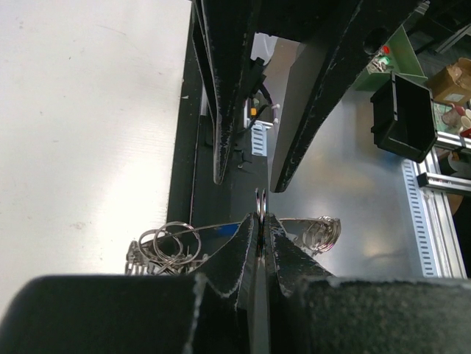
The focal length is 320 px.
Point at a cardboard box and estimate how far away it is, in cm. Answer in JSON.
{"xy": [461, 80], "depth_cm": 238.5}
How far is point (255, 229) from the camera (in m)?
0.120
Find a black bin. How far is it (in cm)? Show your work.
Position in the image: (409, 118)
Edges: (372, 104), (436, 133)
Size in the image = sqrt((436 - 372)^2 + (133 - 104)^2) = 70 px
Actual size ≈ 15.5 cm
Distance from the camera = focal length * actual size / size in the image = 320 * 15.5 / 70 = 70.9 cm
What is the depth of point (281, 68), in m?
0.712
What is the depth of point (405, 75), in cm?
77.3
